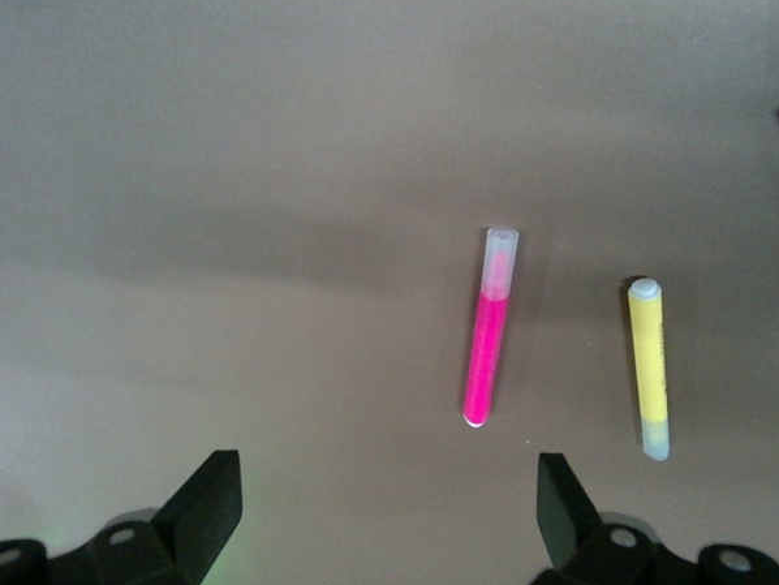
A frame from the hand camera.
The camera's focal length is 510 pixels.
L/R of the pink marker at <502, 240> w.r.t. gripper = right
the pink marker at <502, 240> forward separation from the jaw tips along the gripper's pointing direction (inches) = 3.6
